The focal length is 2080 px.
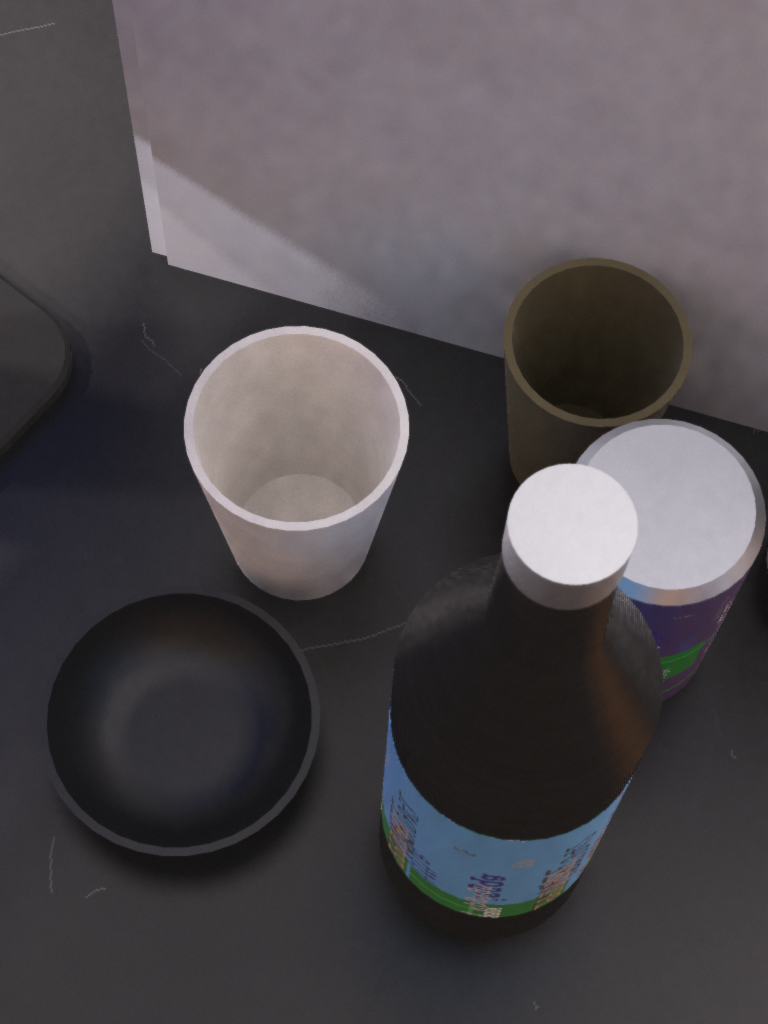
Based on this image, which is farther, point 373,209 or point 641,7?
point 373,209

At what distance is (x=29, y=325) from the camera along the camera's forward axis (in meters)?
0.818

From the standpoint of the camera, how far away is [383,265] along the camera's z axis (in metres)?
0.790

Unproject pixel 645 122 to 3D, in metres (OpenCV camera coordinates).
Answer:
(0.083, -0.123, 0.656)

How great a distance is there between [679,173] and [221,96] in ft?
0.527

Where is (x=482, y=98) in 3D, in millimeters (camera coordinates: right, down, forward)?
(32, -133, 670)

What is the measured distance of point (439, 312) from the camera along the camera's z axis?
0.810 meters

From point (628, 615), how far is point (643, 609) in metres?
0.108

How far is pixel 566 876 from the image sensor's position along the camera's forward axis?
2.217ft

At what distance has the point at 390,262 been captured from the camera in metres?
0.786

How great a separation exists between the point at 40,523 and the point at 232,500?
0.078 m

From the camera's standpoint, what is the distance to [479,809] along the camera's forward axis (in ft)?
1.899

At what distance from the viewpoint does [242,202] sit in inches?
30.62

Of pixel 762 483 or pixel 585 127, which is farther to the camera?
pixel 762 483

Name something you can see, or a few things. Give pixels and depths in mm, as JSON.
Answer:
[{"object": "cup", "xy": [297, 454], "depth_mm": 790}]

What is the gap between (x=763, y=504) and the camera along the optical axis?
678 millimetres

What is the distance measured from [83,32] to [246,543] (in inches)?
10.94

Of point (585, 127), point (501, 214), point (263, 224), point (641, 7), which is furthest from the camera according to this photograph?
point (263, 224)
